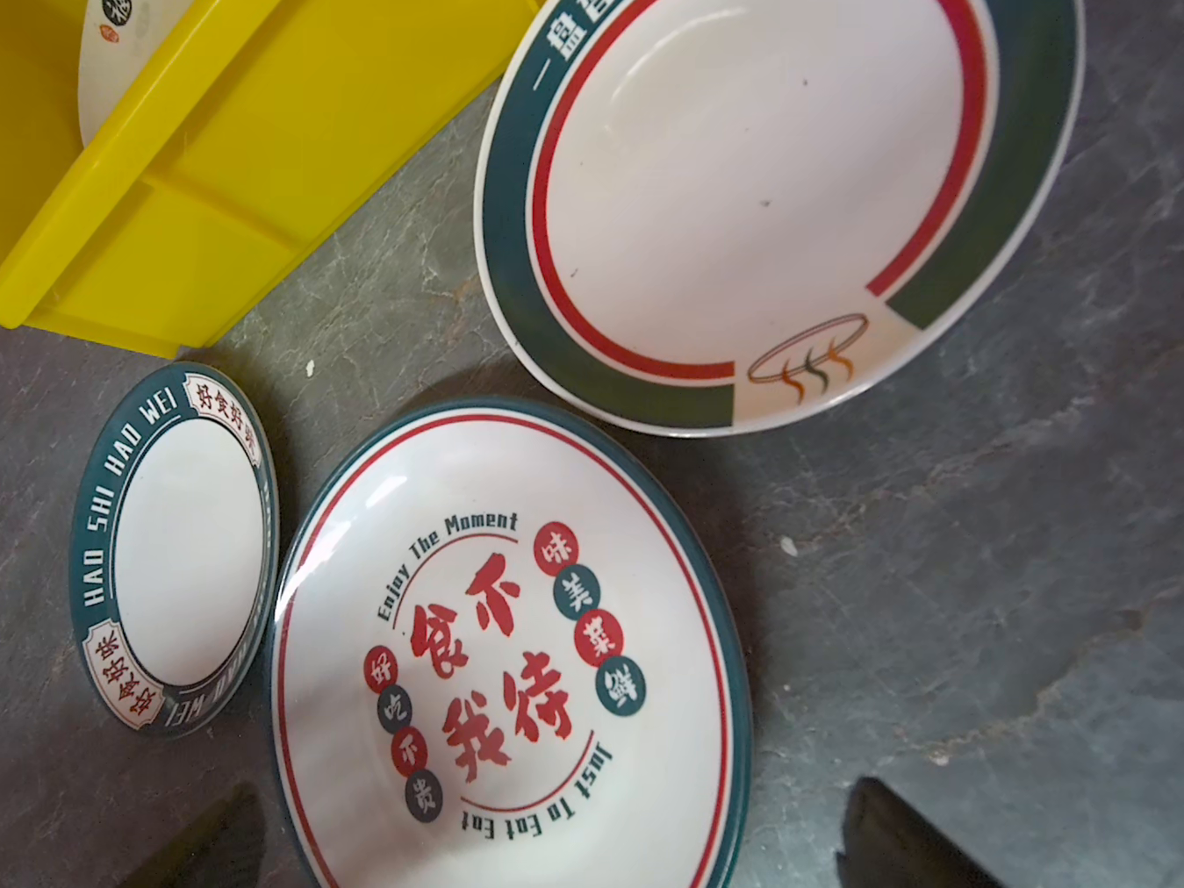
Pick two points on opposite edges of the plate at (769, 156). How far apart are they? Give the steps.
True span ≈ 17.1 cm
Opposite edges: (475, 203), (1040, 203)
Span in pixels = 1040 - 475 = 565 px
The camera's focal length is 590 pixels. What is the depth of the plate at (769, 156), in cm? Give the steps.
Depth = focal length * true span / span in pixels = 590 * 17.1 / 565 = 17.9 cm
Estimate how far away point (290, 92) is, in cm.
21.7
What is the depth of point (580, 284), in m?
0.21
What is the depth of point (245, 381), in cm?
31.4
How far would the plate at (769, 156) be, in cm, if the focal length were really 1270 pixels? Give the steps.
Depth = focal length * true span / span in pixels = 1270 * 17.1 / 565 = 38.4 cm
